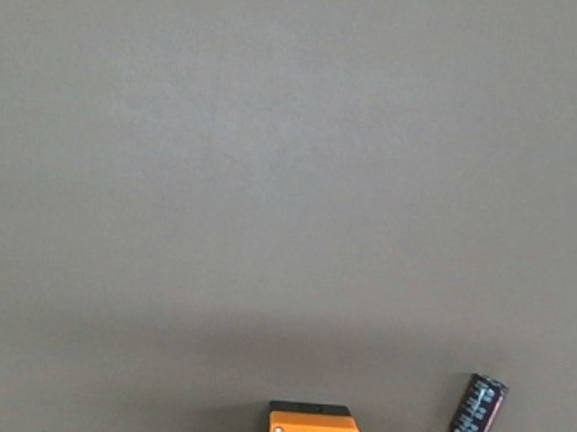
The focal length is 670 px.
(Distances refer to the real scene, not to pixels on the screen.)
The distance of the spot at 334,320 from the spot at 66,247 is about 24.5 cm.
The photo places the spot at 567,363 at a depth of 60.7 cm.
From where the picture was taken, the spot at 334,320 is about 59.5 cm away.
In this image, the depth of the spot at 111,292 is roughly 58.5 cm.
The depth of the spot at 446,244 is 59.8 cm.
